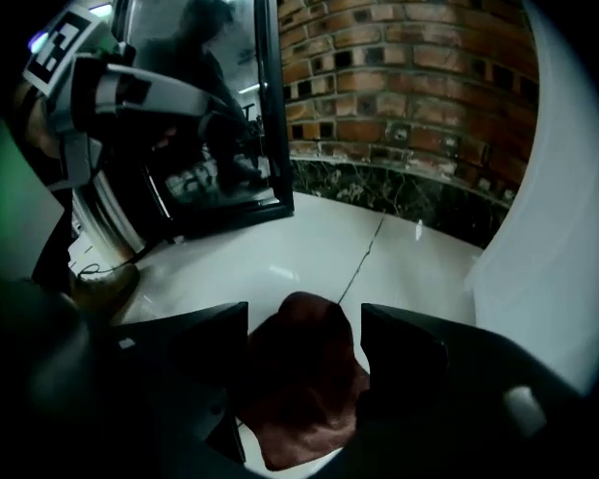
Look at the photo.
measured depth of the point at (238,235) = 13.1 in
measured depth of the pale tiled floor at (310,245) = 11.2 in
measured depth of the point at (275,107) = 8.0 in
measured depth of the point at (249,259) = 10.6 in
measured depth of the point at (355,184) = 13.9 in
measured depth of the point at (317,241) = 11.5 in
